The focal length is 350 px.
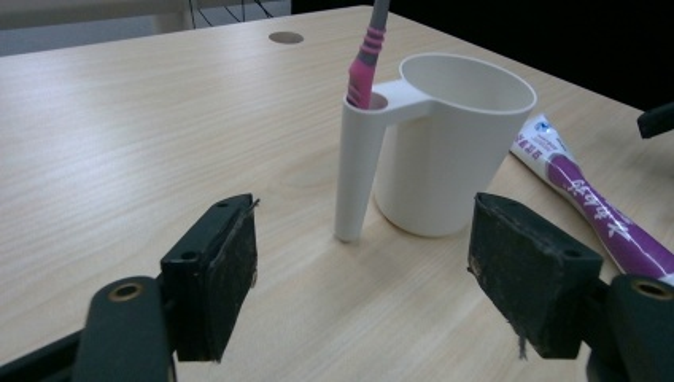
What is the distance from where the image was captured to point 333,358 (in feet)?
0.551

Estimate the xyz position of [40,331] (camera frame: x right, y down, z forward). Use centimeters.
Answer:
(-14.1, 6.7, 16.3)

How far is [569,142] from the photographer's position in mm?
347

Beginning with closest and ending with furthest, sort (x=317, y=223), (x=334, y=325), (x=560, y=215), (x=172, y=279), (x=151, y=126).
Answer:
(x=172, y=279), (x=334, y=325), (x=317, y=223), (x=560, y=215), (x=151, y=126)

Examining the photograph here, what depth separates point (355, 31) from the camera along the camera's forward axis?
1.781 ft

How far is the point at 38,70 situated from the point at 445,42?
1.719 ft

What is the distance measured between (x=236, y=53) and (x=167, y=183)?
0.250 m

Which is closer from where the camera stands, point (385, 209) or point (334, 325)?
point (334, 325)

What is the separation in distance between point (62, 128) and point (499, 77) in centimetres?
33.4

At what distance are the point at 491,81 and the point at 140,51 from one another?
1.295 feet

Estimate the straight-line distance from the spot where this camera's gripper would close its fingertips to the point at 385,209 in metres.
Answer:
0.125

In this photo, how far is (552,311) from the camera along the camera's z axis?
70 millimetres

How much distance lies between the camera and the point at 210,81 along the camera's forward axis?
367mm

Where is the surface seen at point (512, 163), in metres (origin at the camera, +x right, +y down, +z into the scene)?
(0.158, -0.025, 0.311)

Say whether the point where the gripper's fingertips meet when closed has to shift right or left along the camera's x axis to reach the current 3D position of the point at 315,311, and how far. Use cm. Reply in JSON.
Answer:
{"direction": "left", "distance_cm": 2.1}

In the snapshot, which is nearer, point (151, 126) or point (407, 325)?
point (407, 325)

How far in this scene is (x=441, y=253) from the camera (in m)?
0.224

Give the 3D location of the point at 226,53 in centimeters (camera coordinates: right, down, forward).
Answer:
(-13.8, -17.2, 42.8)

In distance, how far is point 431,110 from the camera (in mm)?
170

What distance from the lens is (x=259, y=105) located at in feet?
1.116

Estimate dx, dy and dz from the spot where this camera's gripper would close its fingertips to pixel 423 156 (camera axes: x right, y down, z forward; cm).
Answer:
(3.8, -2.6, 7.6)

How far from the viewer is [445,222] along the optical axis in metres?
0.221

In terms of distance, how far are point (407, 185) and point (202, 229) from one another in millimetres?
149

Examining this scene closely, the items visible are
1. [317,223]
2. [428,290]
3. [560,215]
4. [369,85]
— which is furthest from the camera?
[560,215]

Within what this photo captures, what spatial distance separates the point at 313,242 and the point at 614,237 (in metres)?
0.192

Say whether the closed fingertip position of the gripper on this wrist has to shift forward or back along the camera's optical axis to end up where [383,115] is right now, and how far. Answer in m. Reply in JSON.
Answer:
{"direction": "forward", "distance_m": 0.042}

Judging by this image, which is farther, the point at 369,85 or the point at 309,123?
the point at 309,123
